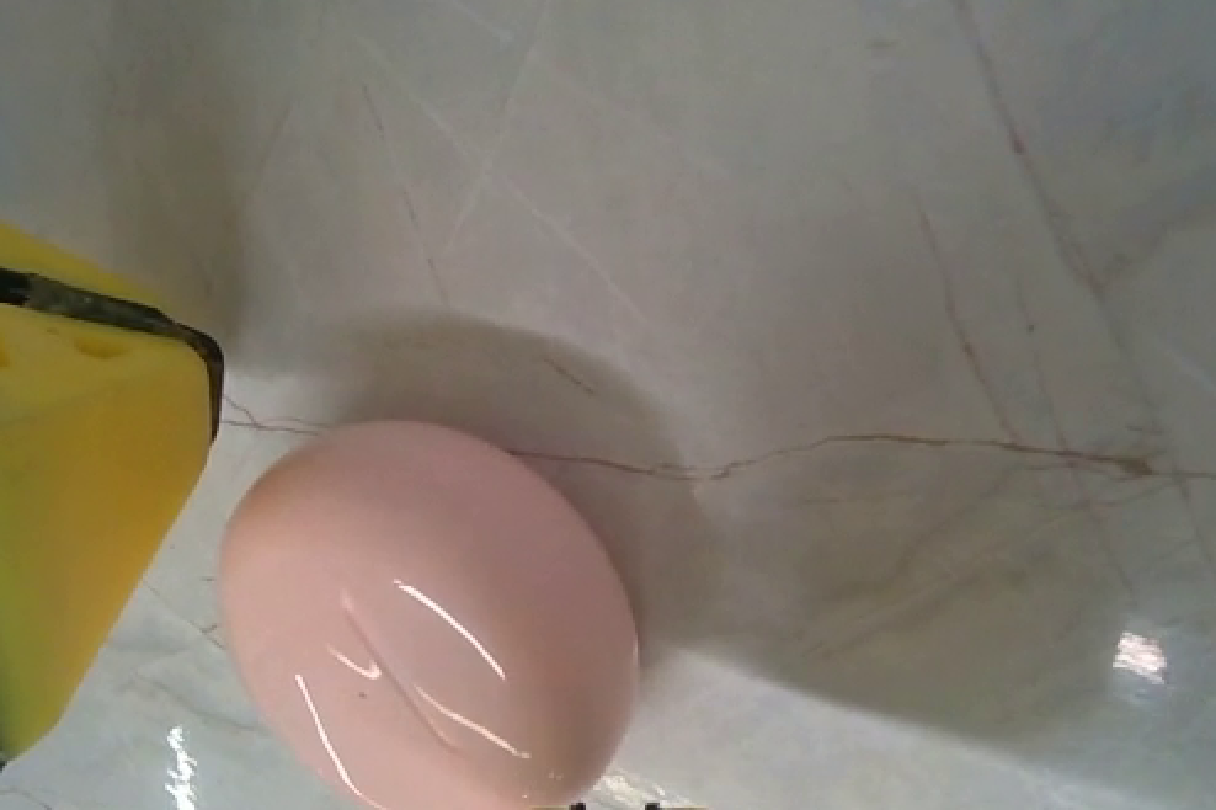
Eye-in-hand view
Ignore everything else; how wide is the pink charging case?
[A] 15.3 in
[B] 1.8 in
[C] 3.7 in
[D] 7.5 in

[B] 1.8 in

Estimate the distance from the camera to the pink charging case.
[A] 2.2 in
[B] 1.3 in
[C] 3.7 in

[C] 3.7 in

